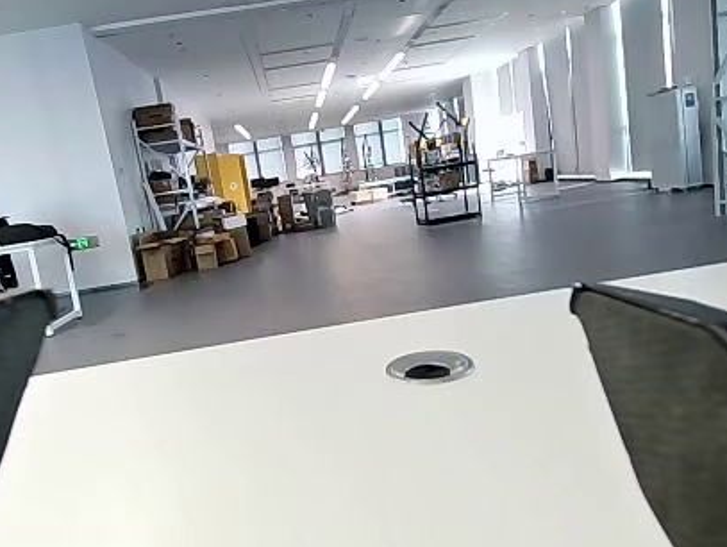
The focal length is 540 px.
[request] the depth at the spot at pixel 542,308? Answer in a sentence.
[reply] The spot at pixel 542,308 sits 59.1 cm from the camera.
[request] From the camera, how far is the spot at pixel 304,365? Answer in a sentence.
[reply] The z-distance from the camera to the spot at pixel 304,365 is 49.9 cm.
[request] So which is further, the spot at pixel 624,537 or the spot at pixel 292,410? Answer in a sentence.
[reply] From the camera's viewpoint, the farther of the spot at pixel 624,537 and the spot at pixel 292,410 is the spot at pixel 292,410.
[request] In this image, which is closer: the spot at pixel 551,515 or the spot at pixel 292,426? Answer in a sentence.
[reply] The spot at pixel 551,515 and the spot at pixel 292,426 differ in depth, and the closer of them is the spot at pixel 551,515.
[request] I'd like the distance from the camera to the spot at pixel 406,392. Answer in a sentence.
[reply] Looking through the camera, the spot at pixel 406,392 is about 40.3 cm away.
